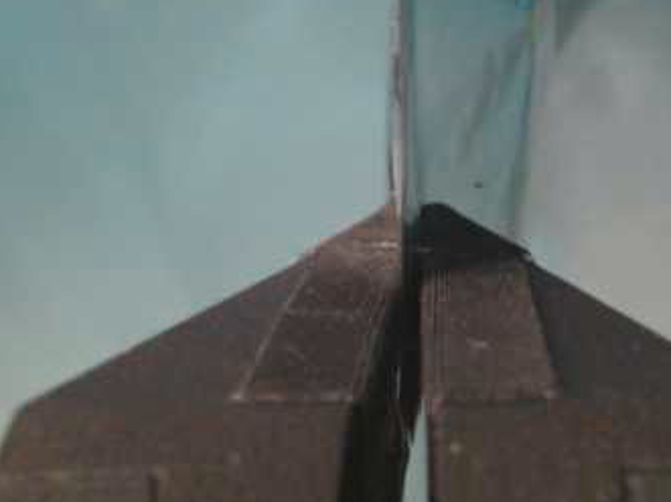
### Does the spot at (x=238, y=63) lie beyond 30 inches of the camera?
no

### Does the spot at (x=140, y=221) lie beyond 6 inches of the camera?
yes

### Does the spot at (x=667, y=424) lie beyond 2 inches of the camera?
yes

